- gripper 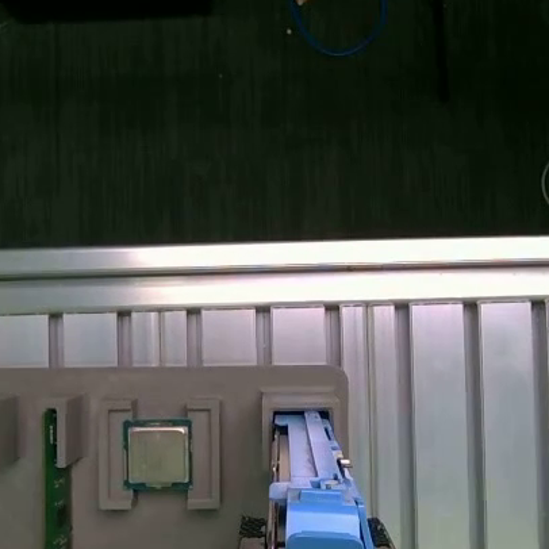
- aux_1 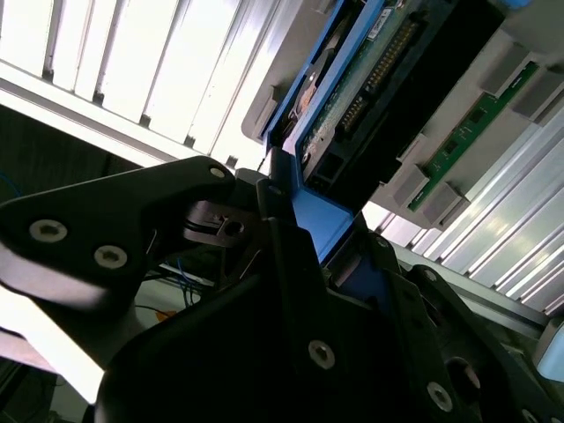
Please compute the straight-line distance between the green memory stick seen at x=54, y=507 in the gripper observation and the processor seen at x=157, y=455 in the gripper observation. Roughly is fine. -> approximately 6 centimeters
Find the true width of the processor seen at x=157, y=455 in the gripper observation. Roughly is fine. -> approximately 4 centimeters
